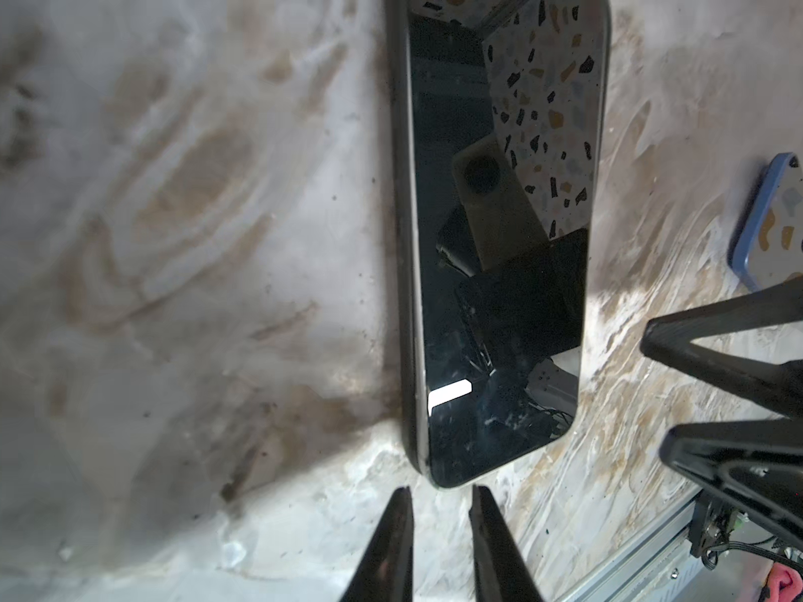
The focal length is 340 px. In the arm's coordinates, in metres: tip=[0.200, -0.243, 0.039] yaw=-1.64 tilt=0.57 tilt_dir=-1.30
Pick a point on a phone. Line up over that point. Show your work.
Phone: at (496, 261)
Where the gripper would land: (395, 446)
Gap right in the picture ≈ 0.032 m
Gap up in the picture ≈ 0.060 m
Picture right, in the arm's axes = (cos(yaw), sin(yaw)) = (cos(-1.64), sin(-1.64)) = (-0.069, -0.998)
Picture up, in the arm's axes = (-sin(yaw), cos(yaw)) = (0.998, -0.069)
Move = gap right * picture right + gap up * picture up = 0.032 * (-0.069, -0.998) + 0.060 * (0.998, -0.069) = (0.058, -0.036) m
Target = tip + move = (0.200, -0.243) + (0.058, -0.036) = (0.258, -0.279) m
Distance to move = sqrt(0.058^2 + (-0.036)^2) = 0.068 m
Lined up already (within 0.02 m)? 0.068 >= 0.02, so no
